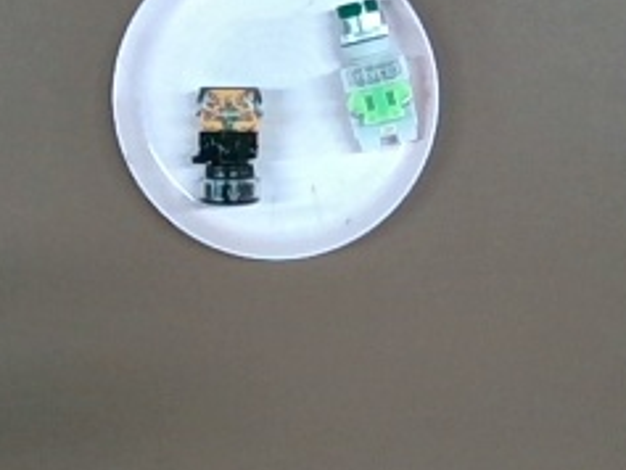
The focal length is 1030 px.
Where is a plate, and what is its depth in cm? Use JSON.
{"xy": [241, 17], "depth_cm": 59.2}
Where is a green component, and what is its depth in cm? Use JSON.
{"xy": [381, 104], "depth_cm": 56.6}
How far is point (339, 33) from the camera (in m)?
0.591
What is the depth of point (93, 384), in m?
0.613
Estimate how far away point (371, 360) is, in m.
0.608
